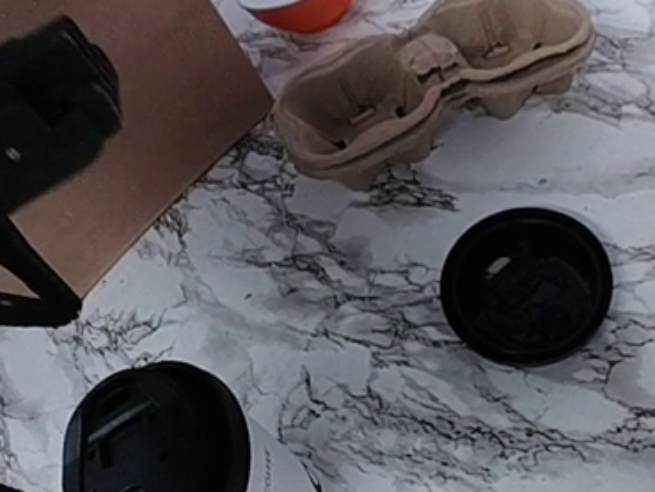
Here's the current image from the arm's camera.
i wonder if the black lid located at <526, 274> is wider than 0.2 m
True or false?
false
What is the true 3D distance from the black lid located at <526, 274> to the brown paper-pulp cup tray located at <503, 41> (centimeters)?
18.7 cm
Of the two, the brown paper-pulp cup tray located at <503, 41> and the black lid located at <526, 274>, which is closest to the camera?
the black lid
